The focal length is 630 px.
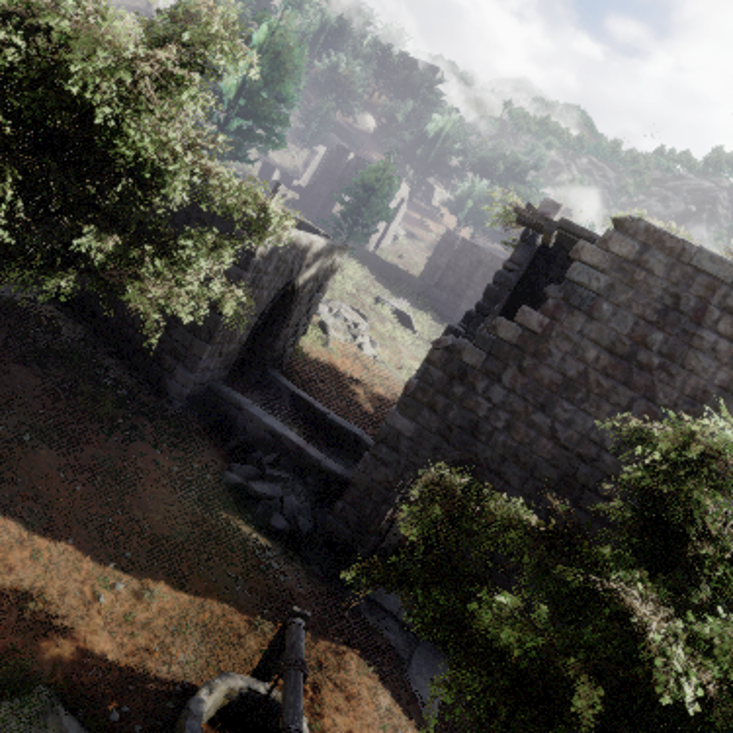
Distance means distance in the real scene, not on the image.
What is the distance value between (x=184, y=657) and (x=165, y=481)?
3.87 metres

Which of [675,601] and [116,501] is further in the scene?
[116,501]

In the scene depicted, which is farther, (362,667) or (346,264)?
(346,264)

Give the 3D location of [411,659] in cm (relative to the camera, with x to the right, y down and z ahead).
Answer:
(85, 591, 1335)

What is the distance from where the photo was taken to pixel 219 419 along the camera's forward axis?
16608 mm

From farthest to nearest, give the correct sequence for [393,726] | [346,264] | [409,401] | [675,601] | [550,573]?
[346,264] > [409,401] > [393,726] > [550,573] > [675,601]

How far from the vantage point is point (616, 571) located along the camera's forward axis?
18.1 ft

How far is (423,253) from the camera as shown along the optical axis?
62489mm

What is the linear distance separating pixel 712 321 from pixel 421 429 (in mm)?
5890

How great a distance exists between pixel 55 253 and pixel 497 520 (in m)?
7.59

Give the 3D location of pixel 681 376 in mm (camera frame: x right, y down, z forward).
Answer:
(5825, 119, 12311)

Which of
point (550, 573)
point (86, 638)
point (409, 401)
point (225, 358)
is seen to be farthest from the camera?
point (225, 358)

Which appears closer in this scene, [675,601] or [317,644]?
[675,601]

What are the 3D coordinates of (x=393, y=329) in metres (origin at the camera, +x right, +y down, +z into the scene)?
(1.47, -2.31, 36.71)

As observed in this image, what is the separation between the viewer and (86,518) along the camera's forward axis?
34.7ft

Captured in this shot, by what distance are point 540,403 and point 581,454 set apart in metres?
1.23

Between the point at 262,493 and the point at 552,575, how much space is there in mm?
8495

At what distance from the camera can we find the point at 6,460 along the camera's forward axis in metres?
10.6

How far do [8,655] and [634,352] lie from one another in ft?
37.5

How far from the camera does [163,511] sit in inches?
472

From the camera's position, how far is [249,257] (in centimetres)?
1471

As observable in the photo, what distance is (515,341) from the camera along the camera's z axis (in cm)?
1308

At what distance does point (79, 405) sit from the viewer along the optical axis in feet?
42.5
